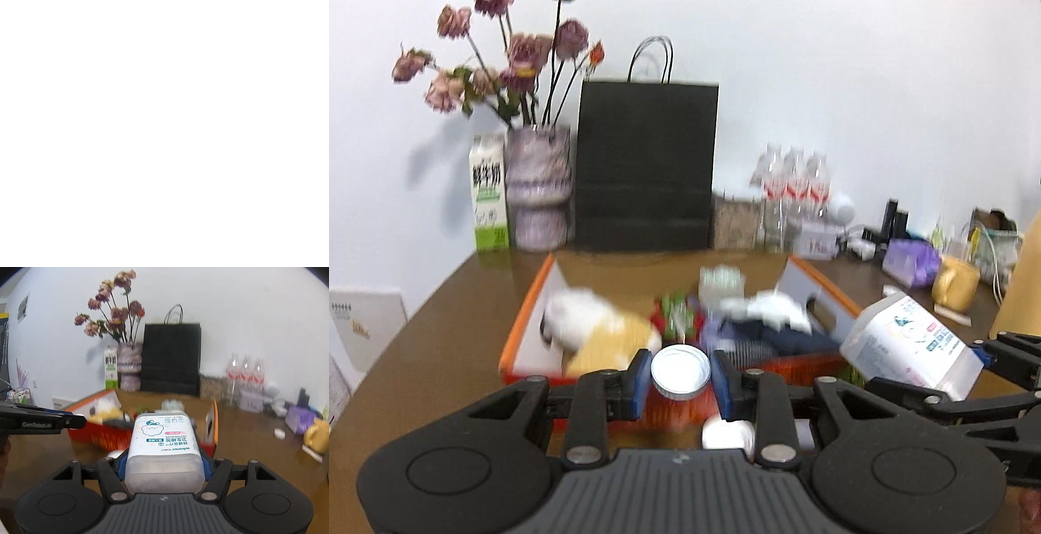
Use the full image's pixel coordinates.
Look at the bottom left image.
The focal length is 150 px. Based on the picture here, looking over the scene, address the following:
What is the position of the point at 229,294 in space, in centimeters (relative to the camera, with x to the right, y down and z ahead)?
(30.8, -57.4, 50.5)

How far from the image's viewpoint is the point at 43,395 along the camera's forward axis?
119.8cm

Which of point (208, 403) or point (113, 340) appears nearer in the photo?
point (208, 403)

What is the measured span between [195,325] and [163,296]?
28.5cm

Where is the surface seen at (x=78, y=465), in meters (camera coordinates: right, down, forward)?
(-0.053, 0.030, 0.079)

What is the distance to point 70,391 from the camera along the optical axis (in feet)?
3.390

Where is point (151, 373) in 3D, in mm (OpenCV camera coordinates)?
(-61, -185, 669)

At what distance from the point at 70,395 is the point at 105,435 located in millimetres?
1020

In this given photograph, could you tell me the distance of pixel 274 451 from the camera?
306 millimetres

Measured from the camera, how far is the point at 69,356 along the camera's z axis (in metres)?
0.917

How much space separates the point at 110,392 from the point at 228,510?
0.490 meters

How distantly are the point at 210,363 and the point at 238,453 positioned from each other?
49.6cm

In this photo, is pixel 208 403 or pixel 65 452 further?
pixel 208 403

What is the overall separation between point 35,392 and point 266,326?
2047 millimetres

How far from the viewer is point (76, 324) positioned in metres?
0.581

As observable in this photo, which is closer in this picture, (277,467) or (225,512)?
(225,512)

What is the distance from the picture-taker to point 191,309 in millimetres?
598

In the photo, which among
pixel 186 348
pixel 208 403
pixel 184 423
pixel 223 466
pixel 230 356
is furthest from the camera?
pixel 230 356

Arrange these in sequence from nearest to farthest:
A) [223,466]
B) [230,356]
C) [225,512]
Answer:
[225,512] → [223,466] → [230,356]

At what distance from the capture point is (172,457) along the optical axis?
9.3 centimetres

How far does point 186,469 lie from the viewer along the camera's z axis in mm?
89

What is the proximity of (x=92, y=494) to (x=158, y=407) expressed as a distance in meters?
0.430

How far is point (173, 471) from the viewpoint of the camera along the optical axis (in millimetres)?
88
